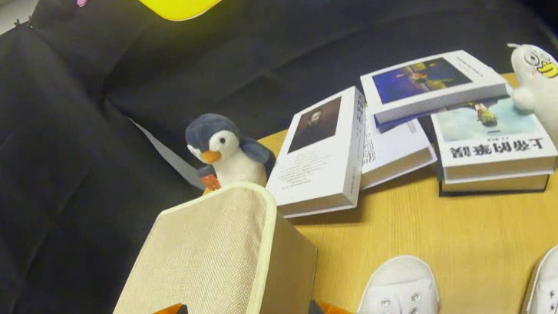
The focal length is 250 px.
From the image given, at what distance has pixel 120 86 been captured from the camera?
2.704 feet

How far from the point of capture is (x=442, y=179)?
27.6 cm

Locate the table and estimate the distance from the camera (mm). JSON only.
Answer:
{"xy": [439, 228], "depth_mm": 265}

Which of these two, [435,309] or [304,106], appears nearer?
[435,309]

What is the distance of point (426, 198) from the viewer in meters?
0.309

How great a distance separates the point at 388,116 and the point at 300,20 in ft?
1.203

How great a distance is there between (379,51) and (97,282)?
1.231m

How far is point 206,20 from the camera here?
1.889ft

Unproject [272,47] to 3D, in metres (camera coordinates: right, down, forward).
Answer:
(-0.008, -0.335, 0.607)

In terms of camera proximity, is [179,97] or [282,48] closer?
[282,48]

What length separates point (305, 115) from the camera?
55.8 centimetres

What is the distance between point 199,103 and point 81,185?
1.859 ft

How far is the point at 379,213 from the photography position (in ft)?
1.112

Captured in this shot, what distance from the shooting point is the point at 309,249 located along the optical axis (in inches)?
12.46

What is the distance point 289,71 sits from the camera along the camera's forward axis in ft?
2.140

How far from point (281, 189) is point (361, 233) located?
146 millimetres

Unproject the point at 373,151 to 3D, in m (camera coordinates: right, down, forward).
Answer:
(0.141, -0.014, 0.362)

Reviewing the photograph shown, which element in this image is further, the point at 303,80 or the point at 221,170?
the point at 303,80
